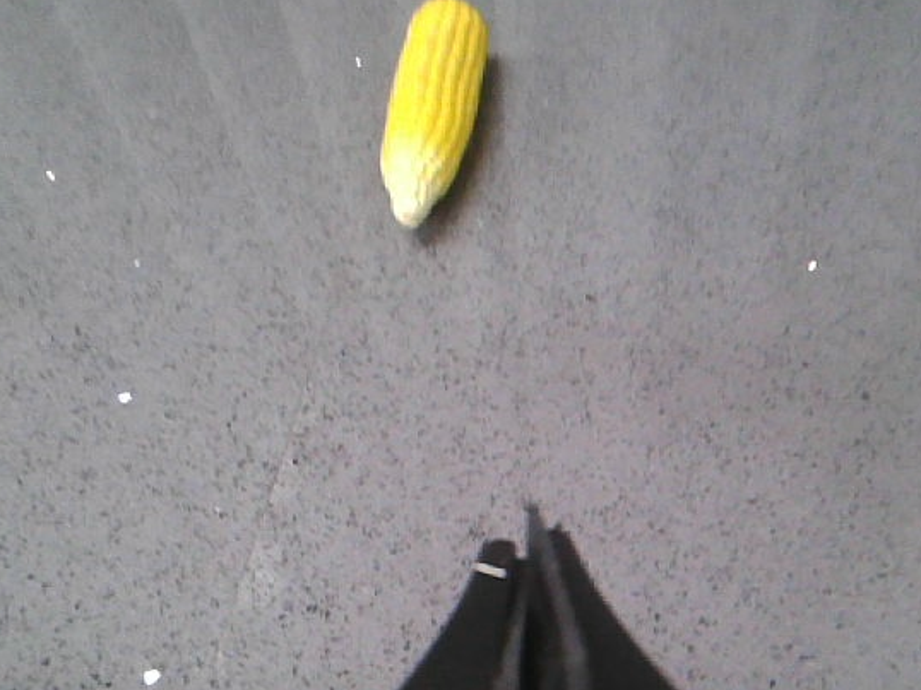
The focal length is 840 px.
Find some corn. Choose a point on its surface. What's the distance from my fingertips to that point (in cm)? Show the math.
Where the fingertips would meet: at (536, 601), depth ≈ 11.7 cm
Corn: at (442, 64), depth ≈ 46.0 cm
Forward = object depth − fingertip depth = 46.0 − 11.7 = 34.3 cm
Right of the fingertips ≈ -4.2 cm
Down from the fingertips ≈ -19.8 cm
Total distance = √(forward² + right² + down²) = √(34.3² + (-4.2)² + (-19.8)²) = 39.8 cm
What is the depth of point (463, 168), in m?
0.472
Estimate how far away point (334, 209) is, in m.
0.454
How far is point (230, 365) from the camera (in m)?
0.381
